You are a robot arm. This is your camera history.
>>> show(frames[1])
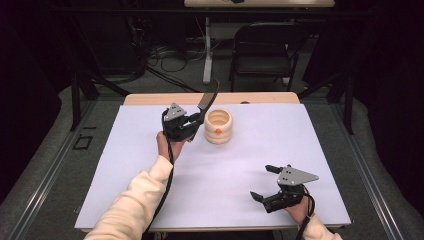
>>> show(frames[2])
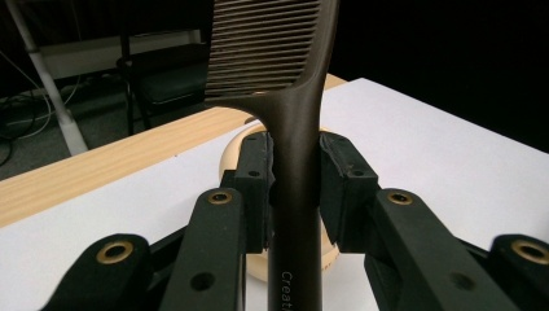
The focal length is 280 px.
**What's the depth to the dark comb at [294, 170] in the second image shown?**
About 95 mm.

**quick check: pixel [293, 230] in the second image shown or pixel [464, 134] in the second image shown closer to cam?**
Pixel [293, 230] in the second image shown.

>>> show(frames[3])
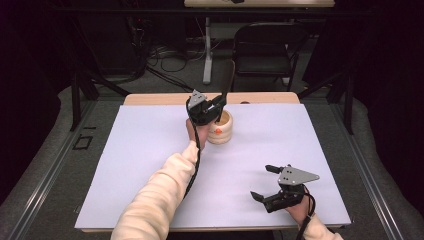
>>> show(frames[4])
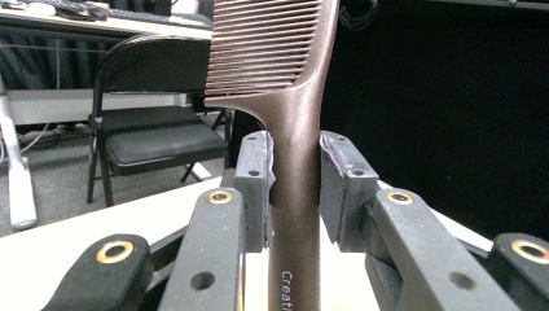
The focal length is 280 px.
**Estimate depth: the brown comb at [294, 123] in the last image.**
About 97 mm.

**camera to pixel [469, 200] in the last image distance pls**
About 887 mm.

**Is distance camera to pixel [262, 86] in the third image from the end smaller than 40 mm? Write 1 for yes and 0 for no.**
0

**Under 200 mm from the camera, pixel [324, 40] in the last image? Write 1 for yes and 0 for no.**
1

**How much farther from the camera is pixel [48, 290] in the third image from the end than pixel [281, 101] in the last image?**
108 mm.

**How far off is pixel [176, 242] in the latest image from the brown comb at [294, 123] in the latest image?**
About 53 mm.

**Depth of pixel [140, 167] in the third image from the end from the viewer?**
About 344 mm.

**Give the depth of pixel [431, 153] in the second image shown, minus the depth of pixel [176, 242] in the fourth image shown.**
303 mm.

